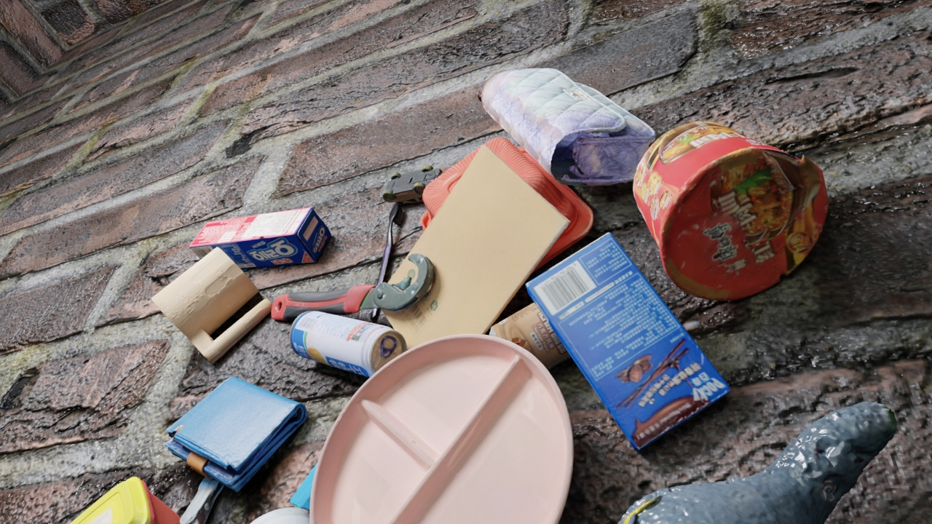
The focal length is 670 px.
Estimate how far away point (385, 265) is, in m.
0.808
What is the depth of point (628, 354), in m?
0.521
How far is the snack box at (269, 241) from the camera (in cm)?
92.8
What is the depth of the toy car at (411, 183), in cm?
87.6
